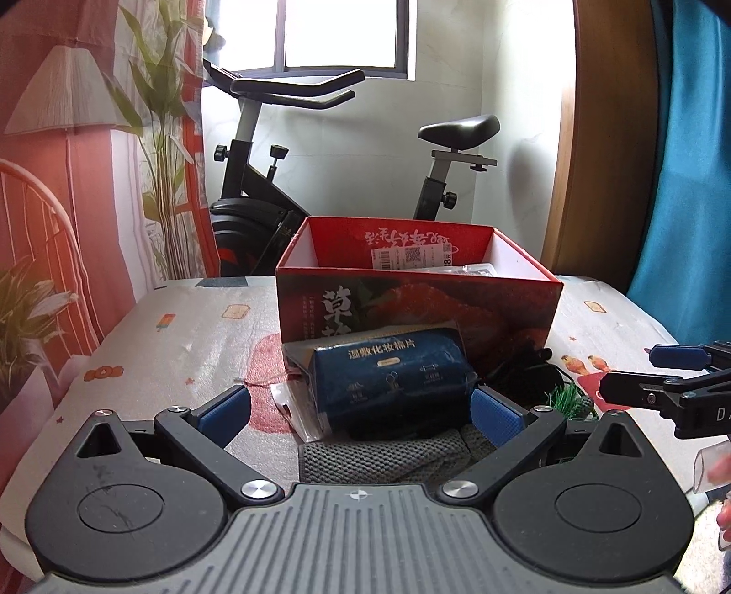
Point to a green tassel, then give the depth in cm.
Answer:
(567, 398), 27.7 cm

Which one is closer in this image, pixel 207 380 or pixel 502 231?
pixel 207 380

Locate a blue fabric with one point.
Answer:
(685,160)

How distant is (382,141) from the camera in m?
1.141

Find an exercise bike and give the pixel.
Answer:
[238, 169]

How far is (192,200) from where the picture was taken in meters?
0.722

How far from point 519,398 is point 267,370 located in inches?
10.92

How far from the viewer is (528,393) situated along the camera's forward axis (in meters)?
0.291

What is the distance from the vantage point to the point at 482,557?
39 millimetres

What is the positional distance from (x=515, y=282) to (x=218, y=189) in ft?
3.657

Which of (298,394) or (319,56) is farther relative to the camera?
(319,56)

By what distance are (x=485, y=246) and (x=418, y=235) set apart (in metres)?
0.115

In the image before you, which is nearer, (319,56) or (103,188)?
(103,188)

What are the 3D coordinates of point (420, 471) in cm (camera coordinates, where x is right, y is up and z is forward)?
(4.6, -12.7, 23.9)

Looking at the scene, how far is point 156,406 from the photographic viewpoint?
316mm

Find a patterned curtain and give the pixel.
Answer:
(69, 160)

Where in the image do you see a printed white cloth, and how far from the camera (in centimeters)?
[183,347], 41.5 centimeters

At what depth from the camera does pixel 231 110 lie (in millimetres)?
1042

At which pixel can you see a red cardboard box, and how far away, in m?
[418, 302], 0.331 m

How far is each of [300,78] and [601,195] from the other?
1.079m

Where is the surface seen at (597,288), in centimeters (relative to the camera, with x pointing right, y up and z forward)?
(53.7, 4.1, 63.6)

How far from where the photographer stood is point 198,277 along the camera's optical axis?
2.482ft

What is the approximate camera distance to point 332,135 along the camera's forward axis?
1.120 meters
